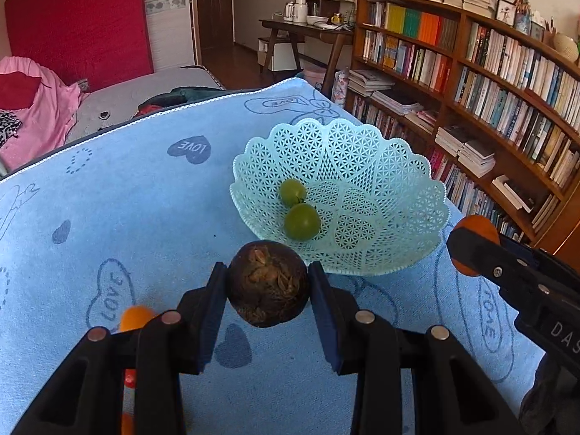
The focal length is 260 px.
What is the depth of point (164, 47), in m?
2.557
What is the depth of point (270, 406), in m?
0.149
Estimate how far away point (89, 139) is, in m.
0.397
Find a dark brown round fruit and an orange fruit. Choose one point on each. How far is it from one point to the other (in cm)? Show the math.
Dark brown round fruit: pixel (267, 289), depth ≈ 10.6 cm
Orange fruit: pixel (136, 318), depth ≈ 16.5 cm
Difference in the image plane ≈ 11.4 cm
Depth difference = 16.5 - 10.6 = 5.9 cm
Distance = √(difference in the image plane² + depth difference²) = √(11.4² + 5.9²) = 12.8 cm
